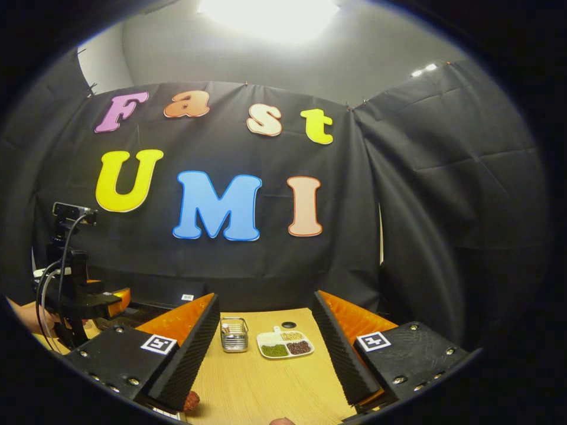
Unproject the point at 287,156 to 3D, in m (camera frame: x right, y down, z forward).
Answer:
(0.025, -0.299, 0.855)

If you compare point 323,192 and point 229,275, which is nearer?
point 229,275

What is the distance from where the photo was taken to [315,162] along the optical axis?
2.947 ft

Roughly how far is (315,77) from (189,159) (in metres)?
1.303

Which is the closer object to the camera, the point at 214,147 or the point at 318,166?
the point at 214,147

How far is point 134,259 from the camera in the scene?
1.870 feet

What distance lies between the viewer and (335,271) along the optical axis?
2.681 ft

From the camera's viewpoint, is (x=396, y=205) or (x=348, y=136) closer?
(x=396, y=205)

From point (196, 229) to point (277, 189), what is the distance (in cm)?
38.4

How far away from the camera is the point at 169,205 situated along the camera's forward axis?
0.656 metres

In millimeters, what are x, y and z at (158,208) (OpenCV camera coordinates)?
(-494, -23, 639)

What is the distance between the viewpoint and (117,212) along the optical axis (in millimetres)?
569

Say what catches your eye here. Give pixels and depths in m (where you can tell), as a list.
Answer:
- white divided dish (285, 344): 0.420 m
- small wire basket (234, 334)
- oven (161, 293): 0.387 m

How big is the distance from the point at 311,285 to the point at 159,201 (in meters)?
0.762

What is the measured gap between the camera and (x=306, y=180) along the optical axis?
2.817 feet

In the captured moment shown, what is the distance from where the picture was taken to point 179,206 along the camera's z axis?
66.9cm

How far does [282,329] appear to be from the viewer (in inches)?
20.84

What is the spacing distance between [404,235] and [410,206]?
0.156 m
